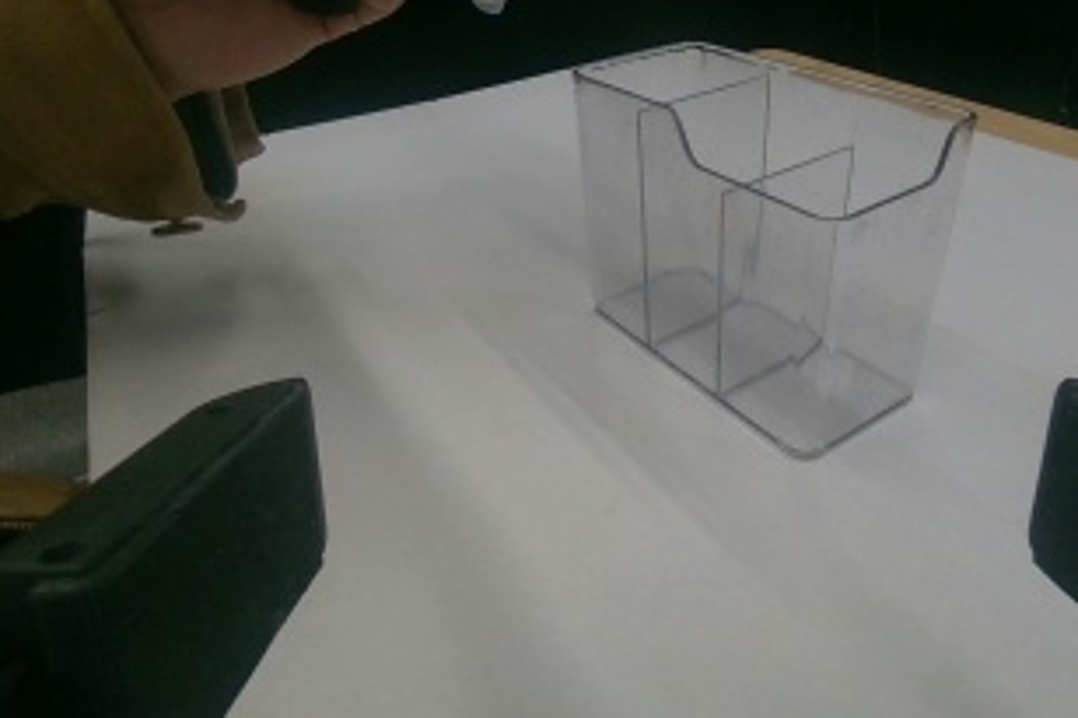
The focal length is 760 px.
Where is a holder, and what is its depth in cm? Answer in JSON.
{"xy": [775, 236], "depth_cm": 21.4}
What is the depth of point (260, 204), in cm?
45.1
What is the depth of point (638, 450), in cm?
25.9
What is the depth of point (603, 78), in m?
0.28
